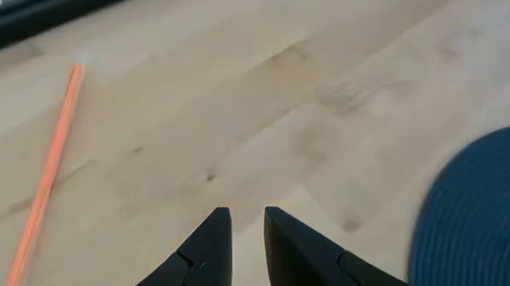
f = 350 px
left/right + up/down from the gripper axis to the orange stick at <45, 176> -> left by 11.5 cm, down by 3.0 cm
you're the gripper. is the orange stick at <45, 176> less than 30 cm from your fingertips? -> yes
